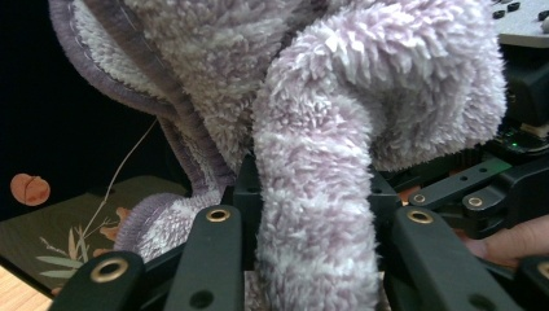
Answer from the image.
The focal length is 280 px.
Of the two, the spot at pixel (x=474, y=218) and the spot at pixel (x=345, y=197), which one is farther back? Tell me briefly.
Answer: The spot at pixel (x=474, y=218) is deeper.
Which is the far one, the spot at pixel (x=495, y=174) or the spot at pixel (x=350, y=126)? Tell me briefly.
Answer: Looks like the spot at pixel (x=495, y=174).
Tell me the distance between the camera and the spot at pixel (x=295, y=145). Round it. Tell me briefly.
Answer: Estimated at 3 inches.
